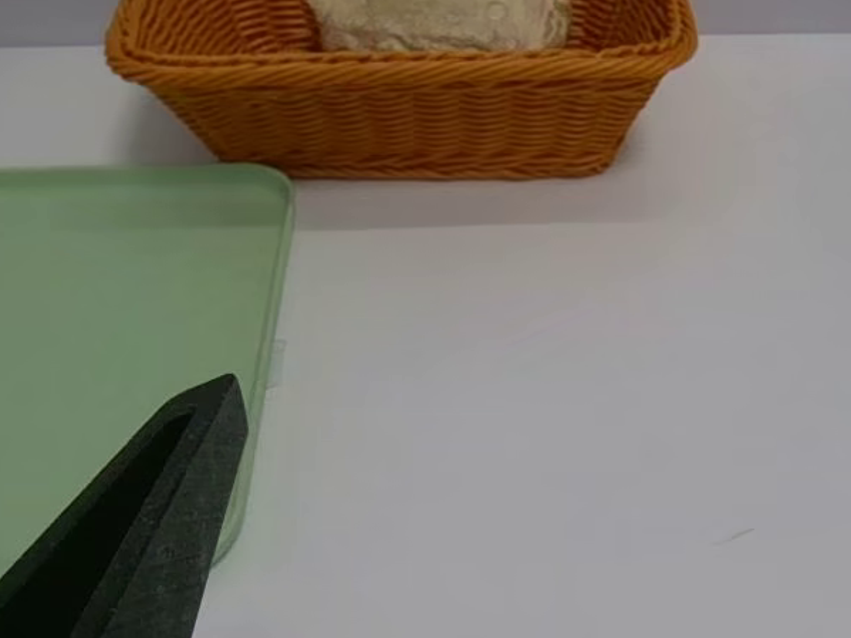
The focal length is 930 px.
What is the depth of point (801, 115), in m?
0.570
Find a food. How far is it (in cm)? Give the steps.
Pixel: (439, 4)
Endpoints: (307, 4), (571, 11)
Span in the image = sqrt((571 - 307)^2 + (11 - 4)^2) = 264 px
Actual span: about 15.7 cm
Distance from the camera = focal length * actual span / span in the image = 930 * 15.7 / 264 = 55.3 cm
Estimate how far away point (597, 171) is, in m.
0.525
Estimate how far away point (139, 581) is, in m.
0.086
